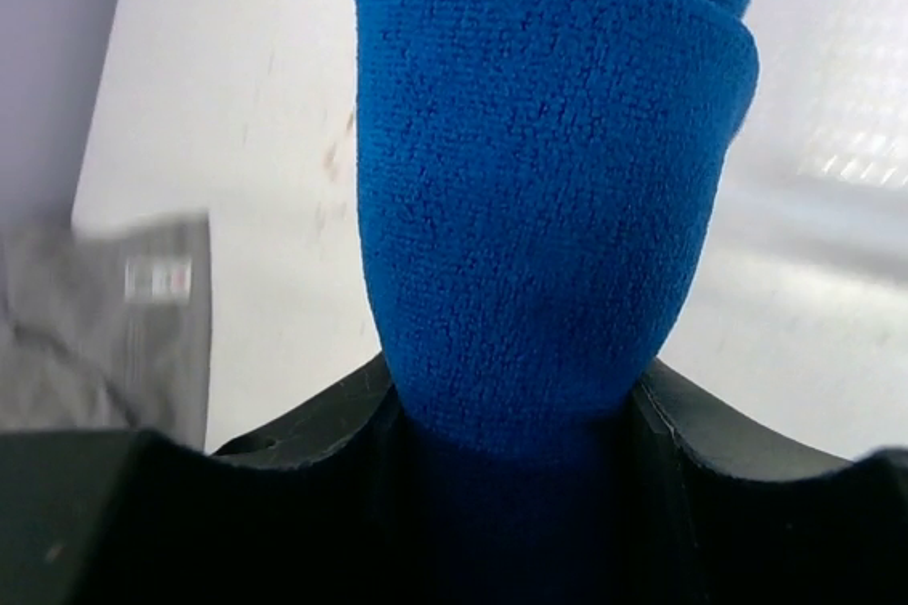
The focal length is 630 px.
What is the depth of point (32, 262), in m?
0.553
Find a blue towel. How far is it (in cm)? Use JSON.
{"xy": [557, 66], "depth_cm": 7.8}
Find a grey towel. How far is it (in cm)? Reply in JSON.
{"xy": [105, 328], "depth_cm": 52.3}
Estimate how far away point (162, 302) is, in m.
0.519
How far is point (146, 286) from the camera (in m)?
0.527
